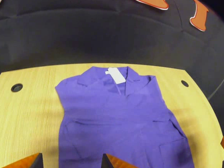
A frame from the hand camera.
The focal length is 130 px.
The purple collared cloth garment at (x=118, y=136) is how far from the camera? 338 mm
Using depth, how far is pixel (x=106, y=98) from pixel (x=26, y=72)? 437 mm
Hey, which is nearer the camera, pixel (x=78, y=119) or pixel (x=84, y=152)? Pixel (x=84, y=152)
How far is the pale wooden worktop at (x=17, y=129) from me, looking through this camera? 285 mm
